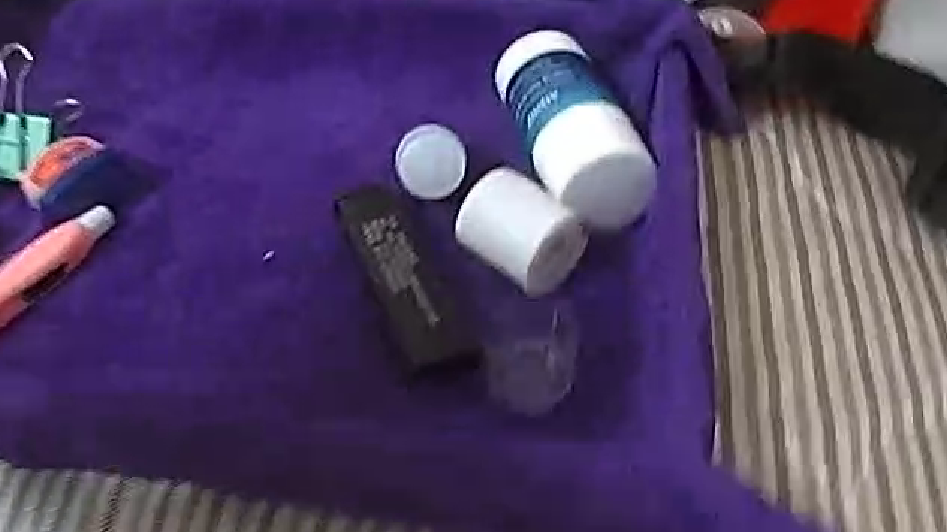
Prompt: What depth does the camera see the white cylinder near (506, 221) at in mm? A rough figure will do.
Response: 273

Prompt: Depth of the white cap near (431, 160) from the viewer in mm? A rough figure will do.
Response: 299

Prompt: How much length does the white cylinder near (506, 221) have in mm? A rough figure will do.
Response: 40

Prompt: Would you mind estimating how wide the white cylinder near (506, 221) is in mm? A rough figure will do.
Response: 28

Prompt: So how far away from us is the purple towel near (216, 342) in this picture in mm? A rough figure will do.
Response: 276

